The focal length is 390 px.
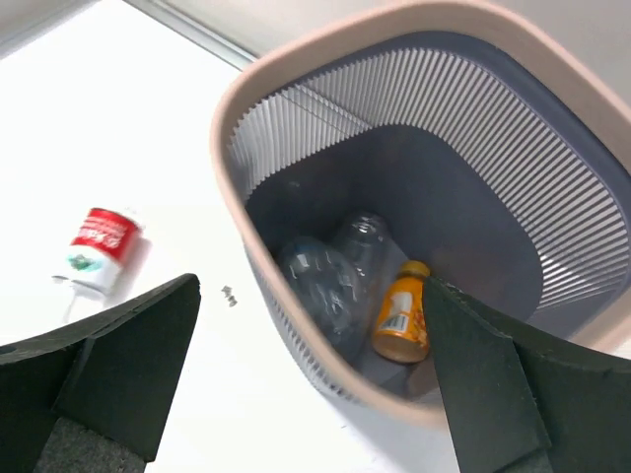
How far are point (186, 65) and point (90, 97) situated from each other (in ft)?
0.52

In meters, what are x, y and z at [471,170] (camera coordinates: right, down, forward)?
(0.141, -0.060, 0.368)

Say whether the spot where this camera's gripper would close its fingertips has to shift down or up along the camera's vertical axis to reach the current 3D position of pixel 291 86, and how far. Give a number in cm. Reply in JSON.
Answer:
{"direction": "up", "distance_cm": 12.4}

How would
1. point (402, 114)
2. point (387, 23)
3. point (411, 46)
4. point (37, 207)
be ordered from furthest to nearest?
1. point (37, 207)
2. point (402, 114)
3. point (411, 46)
4. point (387, 23)

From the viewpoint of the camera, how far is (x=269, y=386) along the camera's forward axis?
0.45 metres

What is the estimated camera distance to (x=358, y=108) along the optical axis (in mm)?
336

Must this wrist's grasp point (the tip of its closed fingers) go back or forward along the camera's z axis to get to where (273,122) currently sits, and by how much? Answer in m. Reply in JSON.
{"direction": "forward", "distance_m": 0.139}

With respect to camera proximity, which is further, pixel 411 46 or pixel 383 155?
pixel 383 155

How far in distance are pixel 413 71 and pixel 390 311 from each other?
25.5cm

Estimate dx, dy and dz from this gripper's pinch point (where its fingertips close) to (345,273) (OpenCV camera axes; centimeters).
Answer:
(2.9, 2.5, 28.0)

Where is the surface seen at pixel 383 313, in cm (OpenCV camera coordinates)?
(6.8, 9.3, 44.9)

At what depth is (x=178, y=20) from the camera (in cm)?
69.1

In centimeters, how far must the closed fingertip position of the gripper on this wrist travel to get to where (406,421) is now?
8.3

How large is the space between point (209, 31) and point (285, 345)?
56.7cm

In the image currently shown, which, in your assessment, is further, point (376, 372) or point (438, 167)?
point (376, 372)

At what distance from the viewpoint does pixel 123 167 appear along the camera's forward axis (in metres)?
0.55

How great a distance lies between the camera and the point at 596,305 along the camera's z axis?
22.8cm

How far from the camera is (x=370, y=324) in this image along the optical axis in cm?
46.4

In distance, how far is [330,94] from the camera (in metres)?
0.30

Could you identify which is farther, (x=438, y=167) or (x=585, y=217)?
(x=438, y=167)

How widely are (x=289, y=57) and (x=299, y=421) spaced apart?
37.6 centimetres

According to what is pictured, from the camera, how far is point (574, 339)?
0.681 feet

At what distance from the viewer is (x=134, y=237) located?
46.4cm

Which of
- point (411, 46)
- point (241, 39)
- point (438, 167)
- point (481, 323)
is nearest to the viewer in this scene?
point (481, 323)

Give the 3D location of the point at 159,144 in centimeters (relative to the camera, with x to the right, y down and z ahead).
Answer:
(-24.6, -13.3, 57.5)

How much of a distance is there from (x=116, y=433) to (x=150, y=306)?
0.03m

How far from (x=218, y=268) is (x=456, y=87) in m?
0.35
